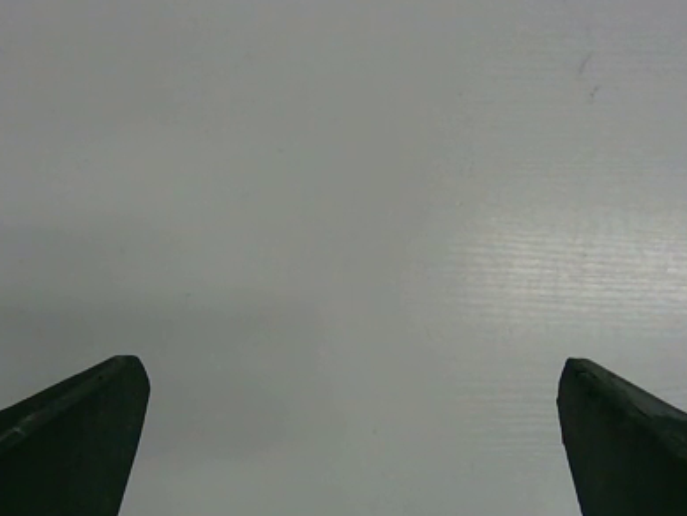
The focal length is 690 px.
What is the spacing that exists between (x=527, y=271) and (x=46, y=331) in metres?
0.270

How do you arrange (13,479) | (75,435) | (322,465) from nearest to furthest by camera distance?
(13,479) < (75,435) < (322,465)

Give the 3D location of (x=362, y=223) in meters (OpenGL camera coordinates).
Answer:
(0.011, 0.019, -0.387)

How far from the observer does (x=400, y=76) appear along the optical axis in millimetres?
388

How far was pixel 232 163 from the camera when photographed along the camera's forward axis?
389mm

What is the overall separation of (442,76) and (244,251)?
0.147 meters

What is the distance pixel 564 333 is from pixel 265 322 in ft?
0.551

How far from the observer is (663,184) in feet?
1.260

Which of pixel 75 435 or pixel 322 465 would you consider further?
pixel 322 465

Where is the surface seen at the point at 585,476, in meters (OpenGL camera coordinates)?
(0.046, -0.042, -0.128)

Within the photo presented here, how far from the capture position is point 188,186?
1.275ft

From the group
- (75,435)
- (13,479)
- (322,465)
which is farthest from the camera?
(322,465)

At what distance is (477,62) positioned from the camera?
388 mm

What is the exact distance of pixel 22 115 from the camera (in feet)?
1.283

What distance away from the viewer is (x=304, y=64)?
389mm

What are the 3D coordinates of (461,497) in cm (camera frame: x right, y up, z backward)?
(6.7, -13.5, -38.1)

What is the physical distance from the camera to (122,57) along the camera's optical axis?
0.391 m

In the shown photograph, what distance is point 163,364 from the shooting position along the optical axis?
0.386 meters

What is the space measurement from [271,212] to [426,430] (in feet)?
0.490

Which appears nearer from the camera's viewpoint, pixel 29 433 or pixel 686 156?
pixel 29 433

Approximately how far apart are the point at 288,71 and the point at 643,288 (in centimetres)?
23.4

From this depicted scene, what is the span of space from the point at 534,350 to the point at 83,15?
31.2cm

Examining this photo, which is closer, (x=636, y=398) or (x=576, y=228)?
(x=636, y=398)
